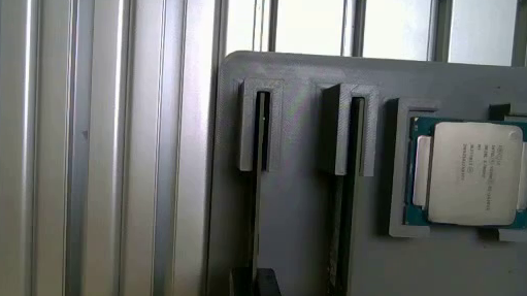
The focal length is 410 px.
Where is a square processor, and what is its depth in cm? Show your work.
Pixel: (465, 171)
Edges: (467, 225), (473, 121)
Apparent size = sqrt((473 - 467)**2 + (225 - 121)**2) = 104 px
Actual size ~ 4.3 cm
Depth = focal length * actual size / apparent size = 410 * 4.3 / 104 = 17.0 cm
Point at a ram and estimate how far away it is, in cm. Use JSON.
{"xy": [259, 182], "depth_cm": 15.5}
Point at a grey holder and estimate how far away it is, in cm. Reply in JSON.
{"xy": [303, 221], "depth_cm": 17.7}
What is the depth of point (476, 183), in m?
0.164
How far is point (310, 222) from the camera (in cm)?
17.7
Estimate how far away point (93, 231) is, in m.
0.183
